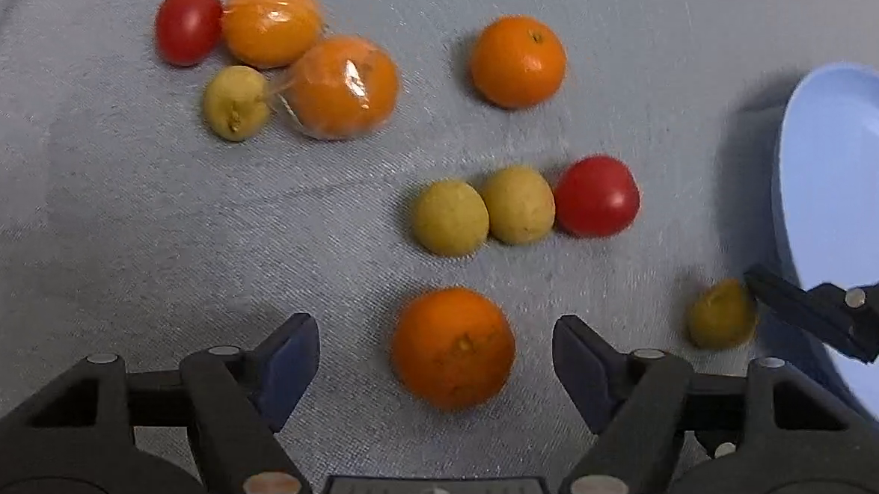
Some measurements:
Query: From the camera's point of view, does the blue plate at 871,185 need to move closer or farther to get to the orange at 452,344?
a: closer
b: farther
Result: a
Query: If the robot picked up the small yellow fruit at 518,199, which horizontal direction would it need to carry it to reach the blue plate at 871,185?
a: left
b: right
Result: b
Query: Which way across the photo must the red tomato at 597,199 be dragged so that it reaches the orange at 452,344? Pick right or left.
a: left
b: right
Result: a
